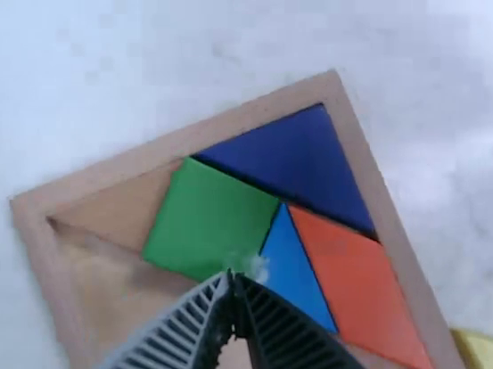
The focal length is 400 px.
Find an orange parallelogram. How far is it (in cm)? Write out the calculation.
Pixel: (363, 285)
Endpoints: (328, 305), (395, 277)
Size in the image = √((395 - 328)² + (305 - 277)²) = 73 px
Physical size ≈ 2.5 cm
Distance = focal length · physical size / size in the image = 400 · 2.5 / 73 = 13.7 cm
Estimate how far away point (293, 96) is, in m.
0.143
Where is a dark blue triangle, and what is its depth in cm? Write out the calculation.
Pixel: (291, 164)
Endpoints: (284, 198), (324, 107)
Size in the image = √((324 - 284)² + (198 - 107)²) = 99 px
Physical size ≈ 3.6 cm
Distance = focal length · physical size / size in the image = 400 · 3.6 / 99 = 14.5 cm
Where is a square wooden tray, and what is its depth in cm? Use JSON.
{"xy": [33, 218], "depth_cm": 13.6}
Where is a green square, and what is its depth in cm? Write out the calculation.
Pixel: (207, 215)
Endpoints: (189, 277), (231, 176)
Size in the image = √((231 - 189)² + (277 - 176)²) = 109 px
Physical size ≈ 3.7 cm
Distance = focal length · physical size / size in the image = 400 · 3.7 / 109 = 13.6 cm
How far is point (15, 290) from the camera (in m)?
0.141
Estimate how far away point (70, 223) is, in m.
0.137
